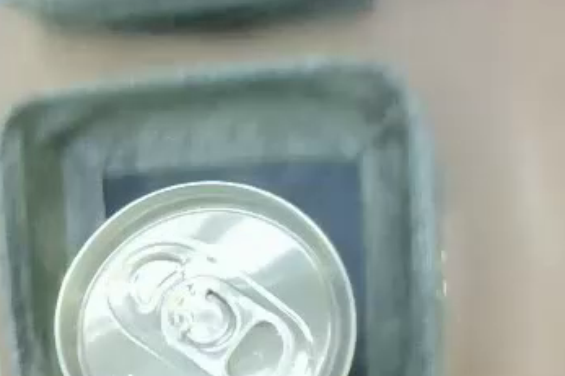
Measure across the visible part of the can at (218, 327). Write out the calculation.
Physical span ≈ 5.3 cm
Endpoints: (56, 327), (355, 327)
Apparent span = 355 - 56 = 299 px
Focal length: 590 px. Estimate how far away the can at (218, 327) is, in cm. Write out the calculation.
Distance = focal length · physical span / apparent span = 590 · 5.3 / 299 = 10.5 cm
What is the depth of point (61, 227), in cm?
37.0
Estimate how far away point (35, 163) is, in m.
0.342
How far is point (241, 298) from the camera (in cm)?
10.1
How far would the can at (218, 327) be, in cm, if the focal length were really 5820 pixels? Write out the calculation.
Distance = focal length · physical span / apparent span = 5820 · 5.3 / 299 = 103.2 cm
